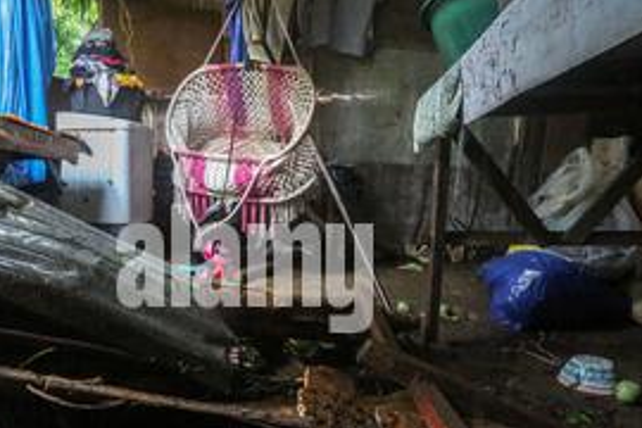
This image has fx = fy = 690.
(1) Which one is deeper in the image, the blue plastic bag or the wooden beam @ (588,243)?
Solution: The blue plastic bag.
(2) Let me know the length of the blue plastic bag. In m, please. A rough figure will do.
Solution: 0.6 m.
